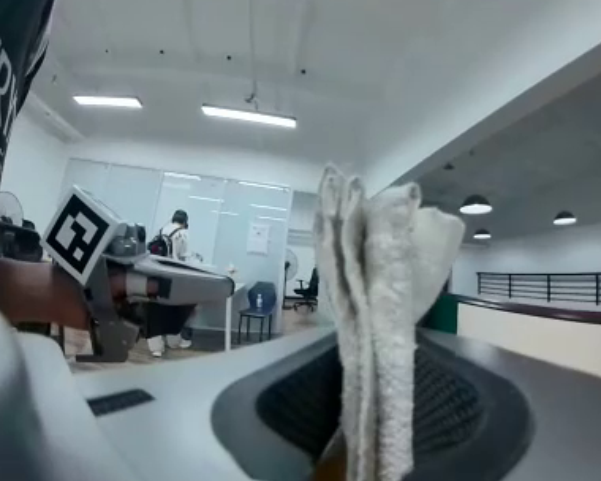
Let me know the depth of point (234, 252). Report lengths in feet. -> 12.9 ft
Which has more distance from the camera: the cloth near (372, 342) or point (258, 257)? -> point (258, 257)
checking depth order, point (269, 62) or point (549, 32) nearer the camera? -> point (549, 32)
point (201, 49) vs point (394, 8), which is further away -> point (201, 49)
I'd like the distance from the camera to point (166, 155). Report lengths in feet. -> 12.9 ft
